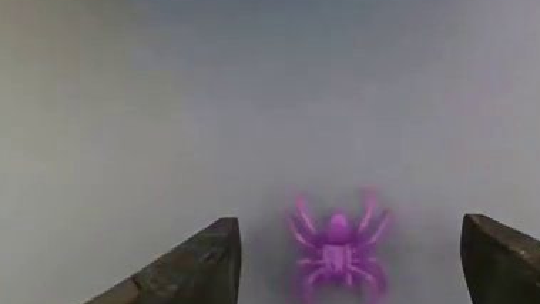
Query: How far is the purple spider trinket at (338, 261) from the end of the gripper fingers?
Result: 0.5cm.
